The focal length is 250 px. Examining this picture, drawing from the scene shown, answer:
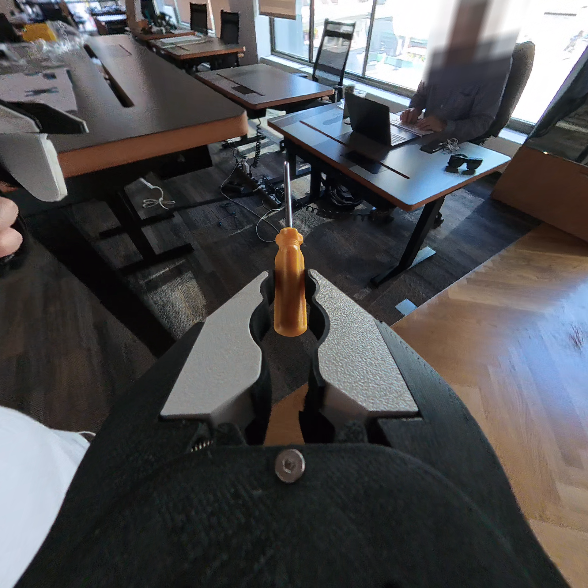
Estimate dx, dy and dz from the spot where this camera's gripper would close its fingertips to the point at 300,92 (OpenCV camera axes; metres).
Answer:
(0.056, -1.572, 1.789)

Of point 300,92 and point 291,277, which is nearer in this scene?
point 291,277

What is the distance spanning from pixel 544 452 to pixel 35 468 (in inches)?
62.43

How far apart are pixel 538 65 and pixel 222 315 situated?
11.370 ft

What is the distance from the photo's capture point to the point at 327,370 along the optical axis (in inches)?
2.96

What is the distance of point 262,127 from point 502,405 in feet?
12.282

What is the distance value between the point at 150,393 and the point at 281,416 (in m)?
1.177

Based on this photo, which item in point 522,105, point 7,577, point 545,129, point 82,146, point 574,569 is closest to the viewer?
point 7,577

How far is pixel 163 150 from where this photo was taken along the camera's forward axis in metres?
0.389

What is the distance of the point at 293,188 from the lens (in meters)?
2.333

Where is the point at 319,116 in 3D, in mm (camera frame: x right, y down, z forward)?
(174, -1193, 1655)

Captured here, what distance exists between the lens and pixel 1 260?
193 mm

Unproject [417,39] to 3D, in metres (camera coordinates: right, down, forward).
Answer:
(1.354, -2.781, 2.697)

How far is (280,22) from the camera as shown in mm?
4180

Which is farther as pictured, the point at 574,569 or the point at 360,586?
the point at 574,569

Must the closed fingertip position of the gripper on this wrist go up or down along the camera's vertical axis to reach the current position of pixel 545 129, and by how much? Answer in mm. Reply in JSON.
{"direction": "up", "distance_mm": 1142}

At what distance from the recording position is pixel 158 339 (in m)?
0.767

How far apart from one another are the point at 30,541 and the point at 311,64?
5459mm

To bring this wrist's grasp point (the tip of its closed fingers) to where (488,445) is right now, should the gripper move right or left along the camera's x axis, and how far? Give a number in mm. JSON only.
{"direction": "right", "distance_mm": 47}

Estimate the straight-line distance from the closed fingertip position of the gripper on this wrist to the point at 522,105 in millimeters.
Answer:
3398

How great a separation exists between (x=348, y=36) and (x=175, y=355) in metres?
3.141

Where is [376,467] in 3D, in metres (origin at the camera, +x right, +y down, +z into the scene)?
(0.017, 0.035, 0.050)

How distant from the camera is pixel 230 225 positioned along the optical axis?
2.001m

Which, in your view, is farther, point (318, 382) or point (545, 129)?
point (545, 129)

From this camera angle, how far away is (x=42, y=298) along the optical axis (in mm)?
1551

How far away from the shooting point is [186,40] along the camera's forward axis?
3.061 metres

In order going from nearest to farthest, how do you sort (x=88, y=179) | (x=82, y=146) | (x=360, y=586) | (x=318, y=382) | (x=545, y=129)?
(x=360, y=586) → (x=318, y=382) → (x=82, y=146) → (x=88, y=179) → (x=545, y=129)
